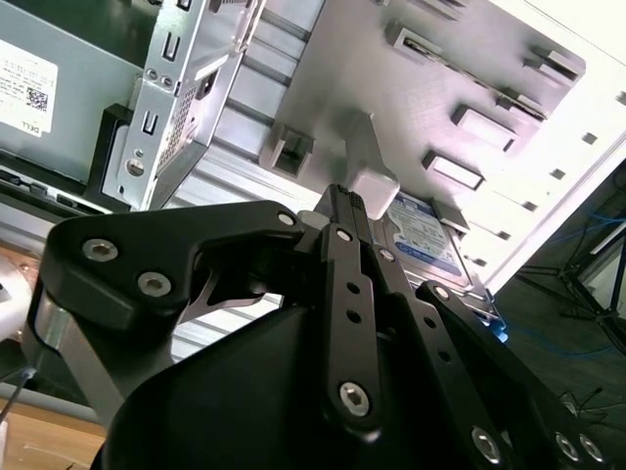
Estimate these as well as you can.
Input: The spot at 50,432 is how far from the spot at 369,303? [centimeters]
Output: 99.2
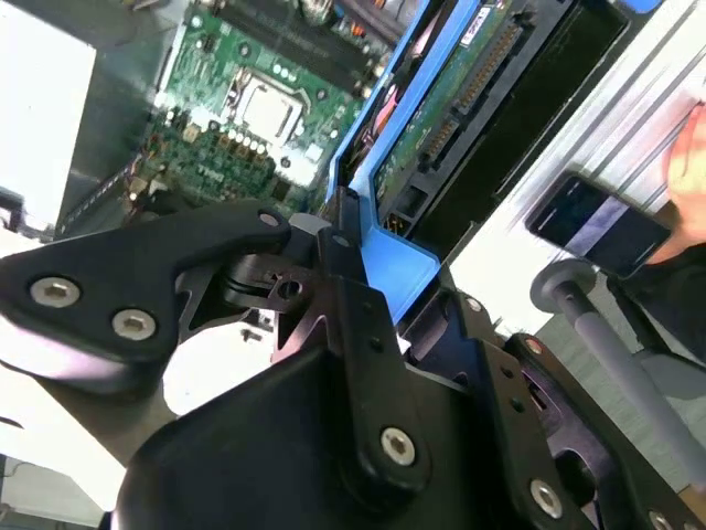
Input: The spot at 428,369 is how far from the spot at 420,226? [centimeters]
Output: 4.3
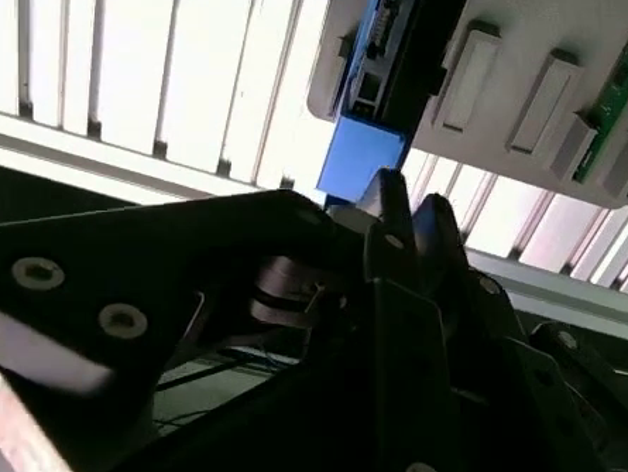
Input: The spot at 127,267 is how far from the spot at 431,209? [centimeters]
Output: 8.9
